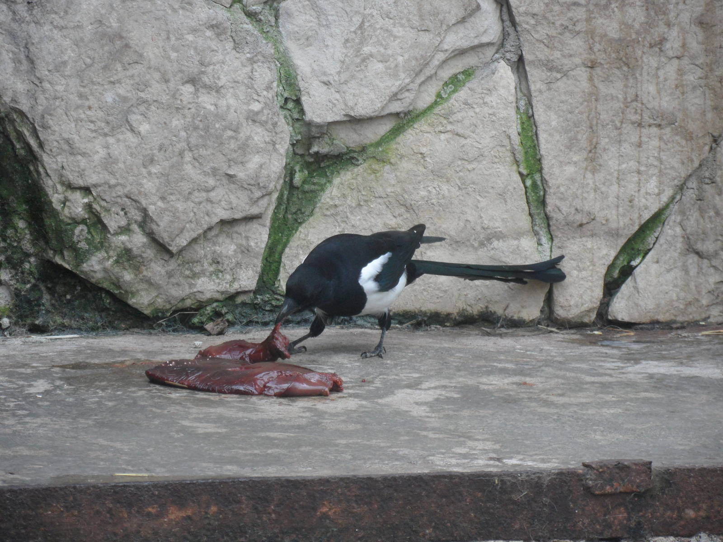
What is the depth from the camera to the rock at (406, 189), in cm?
830.3
